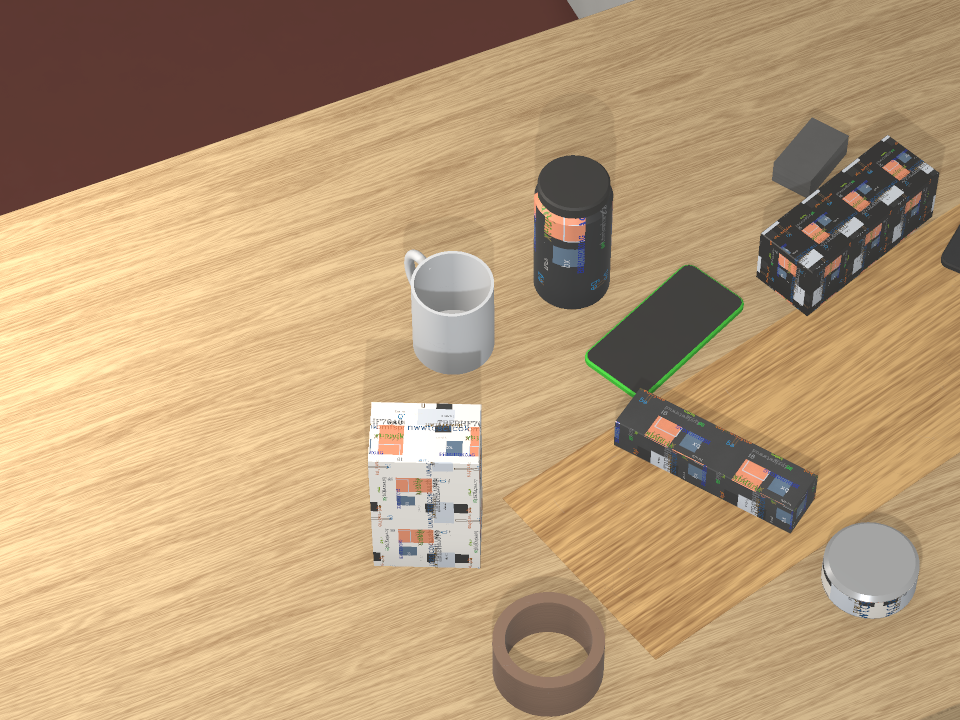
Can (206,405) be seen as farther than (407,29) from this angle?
No

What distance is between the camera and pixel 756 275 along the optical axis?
121.04 inches

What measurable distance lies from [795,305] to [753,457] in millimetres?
211

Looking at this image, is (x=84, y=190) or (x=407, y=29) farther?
(x=407, y=29)

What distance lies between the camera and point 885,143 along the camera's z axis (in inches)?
121.63

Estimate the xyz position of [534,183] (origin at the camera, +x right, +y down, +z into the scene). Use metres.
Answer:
(0.054, -0.173, 3.150)

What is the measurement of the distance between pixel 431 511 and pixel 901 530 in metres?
0.434

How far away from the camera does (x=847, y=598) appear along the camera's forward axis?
282.5 centimetres

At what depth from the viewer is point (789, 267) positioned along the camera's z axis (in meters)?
3.020

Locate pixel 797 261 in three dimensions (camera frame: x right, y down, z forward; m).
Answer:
(0.297, -0.092, 3.003)

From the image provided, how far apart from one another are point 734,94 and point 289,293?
19.88 inches

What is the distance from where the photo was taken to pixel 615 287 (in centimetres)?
307.1

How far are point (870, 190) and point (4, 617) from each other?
90.8 cm

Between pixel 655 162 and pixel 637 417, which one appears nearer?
pixel 637 417

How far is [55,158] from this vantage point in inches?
169.34

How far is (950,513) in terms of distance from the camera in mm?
2911

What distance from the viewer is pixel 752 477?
289.0 cm

